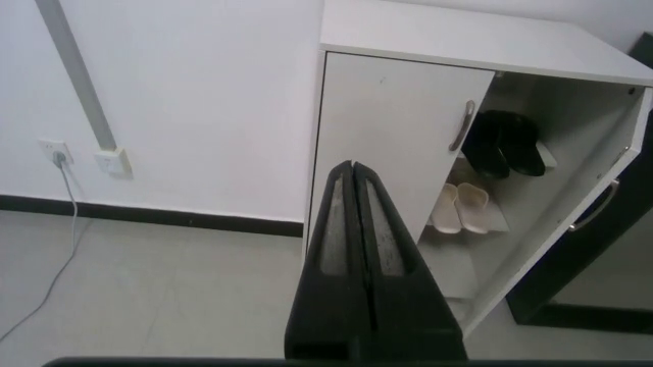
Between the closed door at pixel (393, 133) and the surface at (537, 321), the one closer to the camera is the closed door at pixel (393, 133).
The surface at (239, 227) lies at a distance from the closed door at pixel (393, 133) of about 80 cm.
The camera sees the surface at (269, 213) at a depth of 116 cm.
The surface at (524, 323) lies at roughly 107 cm from the camera.
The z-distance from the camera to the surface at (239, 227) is 120 cm.
